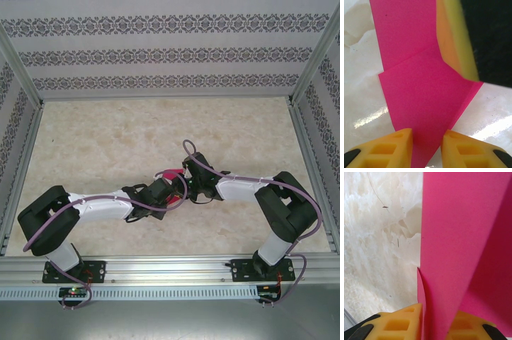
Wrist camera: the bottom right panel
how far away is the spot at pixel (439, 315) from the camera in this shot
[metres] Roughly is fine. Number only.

0.07

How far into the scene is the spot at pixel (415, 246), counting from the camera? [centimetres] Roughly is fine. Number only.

14

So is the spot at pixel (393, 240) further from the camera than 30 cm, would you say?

no

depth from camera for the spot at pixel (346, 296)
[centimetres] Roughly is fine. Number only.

43

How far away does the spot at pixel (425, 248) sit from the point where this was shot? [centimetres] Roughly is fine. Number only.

13

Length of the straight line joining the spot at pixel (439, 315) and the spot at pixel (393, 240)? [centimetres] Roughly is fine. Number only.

12

